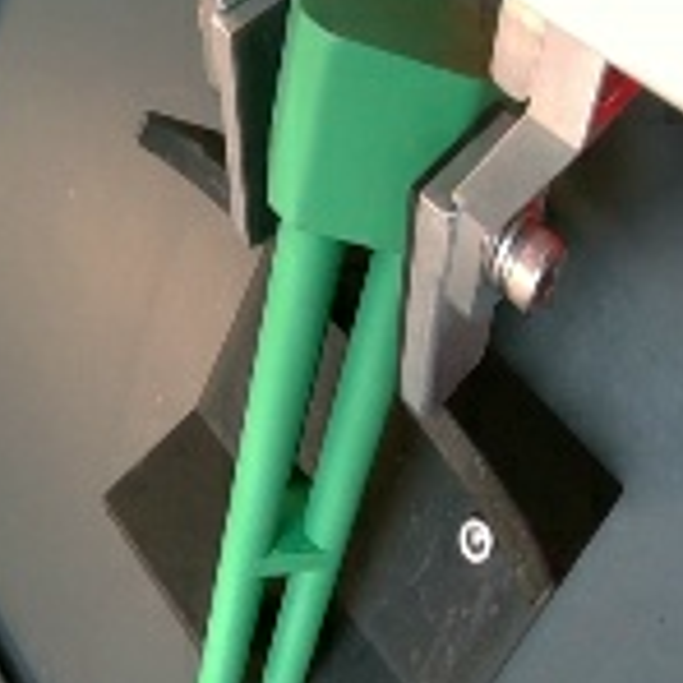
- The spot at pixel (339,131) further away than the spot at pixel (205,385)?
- nope
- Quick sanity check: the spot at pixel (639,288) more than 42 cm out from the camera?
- nope
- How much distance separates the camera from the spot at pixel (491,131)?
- 11.0 cm
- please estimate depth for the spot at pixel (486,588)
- 20.3 cm
